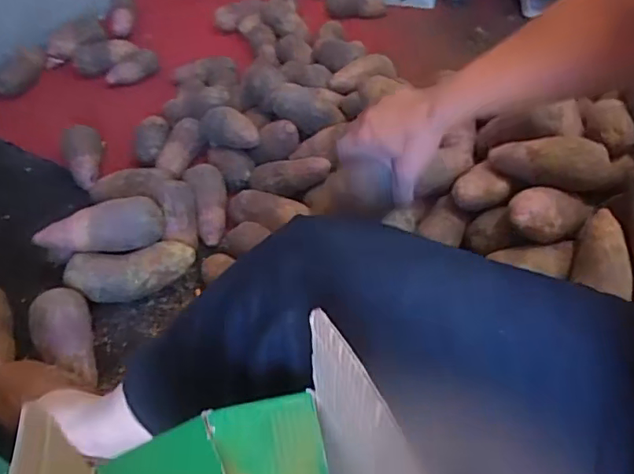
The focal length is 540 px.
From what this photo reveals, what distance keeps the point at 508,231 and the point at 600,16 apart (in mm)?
450

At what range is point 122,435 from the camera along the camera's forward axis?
565 mm

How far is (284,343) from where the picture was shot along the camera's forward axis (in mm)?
349

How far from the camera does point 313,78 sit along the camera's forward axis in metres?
1.062

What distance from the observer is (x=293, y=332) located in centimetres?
34.6

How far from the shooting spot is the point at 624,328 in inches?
15.19

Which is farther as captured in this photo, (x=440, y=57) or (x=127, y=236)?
(x=440, y=57)

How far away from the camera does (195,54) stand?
147.9 centimetres

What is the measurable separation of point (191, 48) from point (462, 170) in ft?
2.991

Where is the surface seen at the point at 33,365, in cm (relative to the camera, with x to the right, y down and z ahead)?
(-35.2, 16.0, 66.0)

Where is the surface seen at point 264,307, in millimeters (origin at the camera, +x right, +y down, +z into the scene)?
(-34, 46, 354)

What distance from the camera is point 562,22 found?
1.393 feet

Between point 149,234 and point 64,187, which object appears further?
point 64,187

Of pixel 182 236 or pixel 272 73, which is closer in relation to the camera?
pixel 182 236

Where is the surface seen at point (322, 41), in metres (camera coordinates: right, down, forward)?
(0.011, -0.454, 1.271)

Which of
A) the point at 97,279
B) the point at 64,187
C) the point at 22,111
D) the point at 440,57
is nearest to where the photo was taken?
the point at 97,279

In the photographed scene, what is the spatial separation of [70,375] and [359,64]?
718mm

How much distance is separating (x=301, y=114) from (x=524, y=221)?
0.416 meters

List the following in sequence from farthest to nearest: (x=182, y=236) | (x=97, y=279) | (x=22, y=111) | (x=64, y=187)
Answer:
(x=22, y=111)
(x=64, y=187)
(x=182, y=236)
(x=97, y=279)

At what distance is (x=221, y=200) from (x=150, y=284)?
0.196 metres

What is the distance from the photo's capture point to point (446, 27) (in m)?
1.578

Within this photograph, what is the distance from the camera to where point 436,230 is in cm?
84.6

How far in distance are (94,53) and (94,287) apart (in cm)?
75.3
